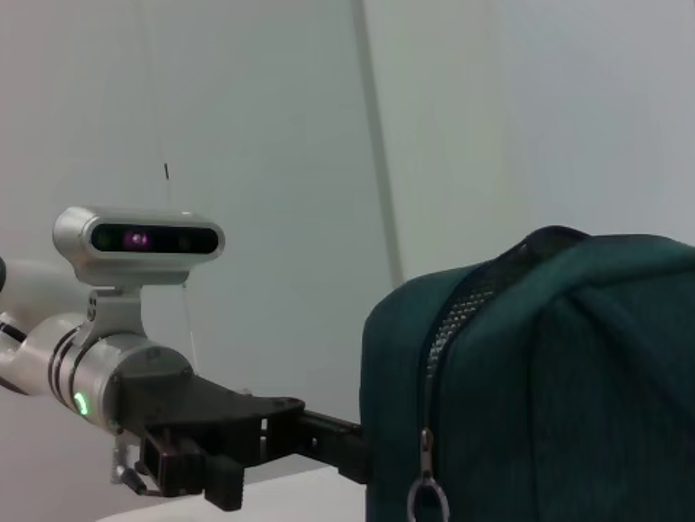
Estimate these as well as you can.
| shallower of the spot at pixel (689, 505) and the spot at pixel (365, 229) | spot at pixel (689, 505) |
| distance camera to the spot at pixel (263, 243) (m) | 1.55 |
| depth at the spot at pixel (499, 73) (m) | 1.14 |
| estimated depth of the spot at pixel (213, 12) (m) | 1.54 |
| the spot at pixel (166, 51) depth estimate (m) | 1.53 |
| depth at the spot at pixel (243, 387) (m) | 1.54 |
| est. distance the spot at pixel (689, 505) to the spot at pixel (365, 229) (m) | 1.18 |
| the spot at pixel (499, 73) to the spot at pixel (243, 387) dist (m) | 0.72 |
